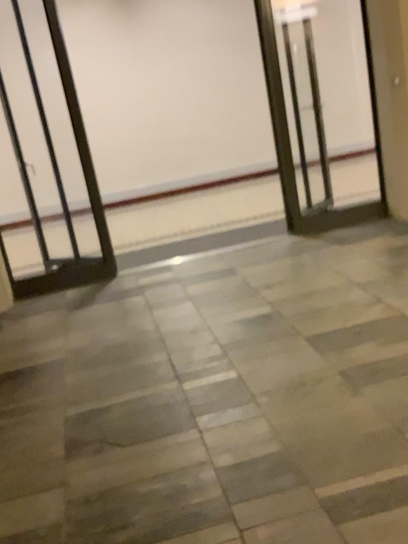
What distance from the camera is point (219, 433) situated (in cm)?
297

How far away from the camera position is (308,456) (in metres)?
2.67

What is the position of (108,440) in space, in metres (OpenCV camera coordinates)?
(-0.43, 0.76, 3.08)

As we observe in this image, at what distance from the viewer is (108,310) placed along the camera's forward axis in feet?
16.1

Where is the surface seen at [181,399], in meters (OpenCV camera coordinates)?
(-0.11, 0.63, 3.37)

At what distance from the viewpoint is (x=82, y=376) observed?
3.84 metres

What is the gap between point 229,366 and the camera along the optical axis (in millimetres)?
3630

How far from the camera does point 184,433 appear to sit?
3.03 meters

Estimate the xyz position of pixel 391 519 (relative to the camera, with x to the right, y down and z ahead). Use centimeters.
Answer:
(61, 81, 223)

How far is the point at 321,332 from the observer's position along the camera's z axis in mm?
3847

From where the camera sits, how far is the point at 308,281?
4.73 metres

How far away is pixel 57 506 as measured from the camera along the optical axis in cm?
263
